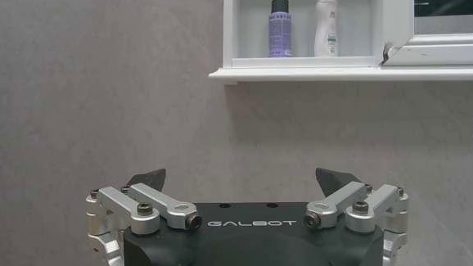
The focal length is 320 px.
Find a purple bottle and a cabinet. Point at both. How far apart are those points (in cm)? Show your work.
Purple bottle: pixel (278, 28), depth ~ 61.1 cm
Cabinet: pixel (347, 74), depth ~ 52.9 cm
Gap in the image plane ~ 13.8 cm
Depth gap = 61.1 - 52.9 = 8.2 cm
Distance = sqrt(gap in the image plane**2 + depth gap**2) = sqrt(13.8**2 + 8.2**2) = 16.1 cm
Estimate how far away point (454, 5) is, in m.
0.540
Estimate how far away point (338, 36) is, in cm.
64.5
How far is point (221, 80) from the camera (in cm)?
70.0
